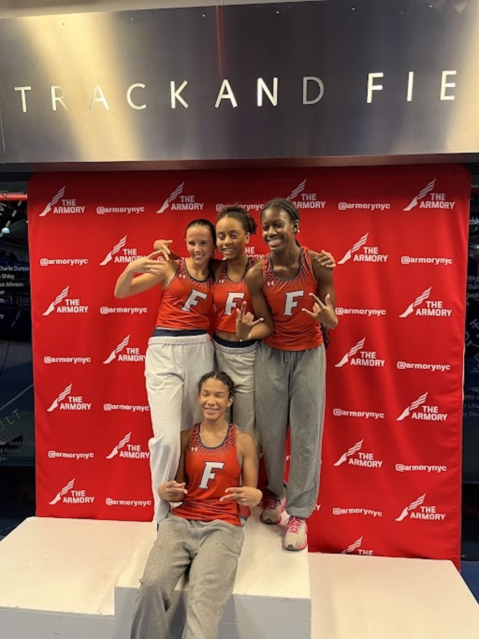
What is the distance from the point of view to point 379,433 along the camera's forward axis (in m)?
3.01

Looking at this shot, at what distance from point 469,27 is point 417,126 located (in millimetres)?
493

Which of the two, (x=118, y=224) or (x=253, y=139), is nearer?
(x=253, y=139)

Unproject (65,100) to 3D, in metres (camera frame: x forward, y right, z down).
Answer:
(2.66, -0.94, -1.17)

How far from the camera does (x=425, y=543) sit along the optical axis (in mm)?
3010

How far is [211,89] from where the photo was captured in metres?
2.56

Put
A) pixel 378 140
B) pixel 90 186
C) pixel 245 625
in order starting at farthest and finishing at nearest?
pixel 90 186, pixel 378 140, pixel 245 625

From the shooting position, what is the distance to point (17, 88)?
2684mm

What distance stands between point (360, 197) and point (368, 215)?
12 centimetres

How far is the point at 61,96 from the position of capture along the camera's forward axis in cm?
266

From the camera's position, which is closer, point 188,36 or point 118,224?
point 188,36

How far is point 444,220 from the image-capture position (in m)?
2.85

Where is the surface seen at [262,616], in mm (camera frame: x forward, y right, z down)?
(2133, 98, 1279)

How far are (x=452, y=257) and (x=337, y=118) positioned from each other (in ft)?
3.44

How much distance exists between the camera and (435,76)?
7.99ft

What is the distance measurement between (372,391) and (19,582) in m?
2.20

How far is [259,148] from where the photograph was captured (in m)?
2.60

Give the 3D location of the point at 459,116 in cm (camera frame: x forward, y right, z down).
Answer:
(247, 109, -101)

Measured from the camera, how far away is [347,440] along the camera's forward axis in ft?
9.95

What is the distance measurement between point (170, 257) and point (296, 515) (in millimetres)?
1512

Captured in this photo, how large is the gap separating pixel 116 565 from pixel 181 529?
0.73 meters

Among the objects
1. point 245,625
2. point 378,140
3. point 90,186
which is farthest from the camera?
point 90,186
